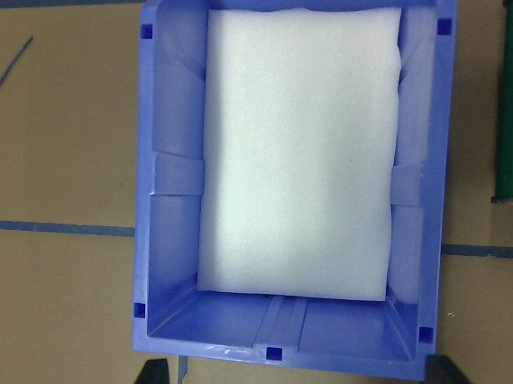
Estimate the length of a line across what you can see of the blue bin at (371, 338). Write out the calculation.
True size ≈ 19.9 cm
Edges: (138, 176), (442, 190)
Size in the image = sqrt((442 - 138)^2 + (190 - 176)^2) = 304 px
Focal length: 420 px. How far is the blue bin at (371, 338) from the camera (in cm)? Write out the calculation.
Distance = focal length * true size / size in the image = 420 * 19.9 / 304 = 27.5 cm
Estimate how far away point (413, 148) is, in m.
0.295
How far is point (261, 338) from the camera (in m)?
0.289
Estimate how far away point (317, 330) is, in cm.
31.4
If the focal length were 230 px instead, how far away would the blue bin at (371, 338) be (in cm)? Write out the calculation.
Distance = focal length * true size / size in the image = 230 * 19.9 / 304 = 15.1 cm
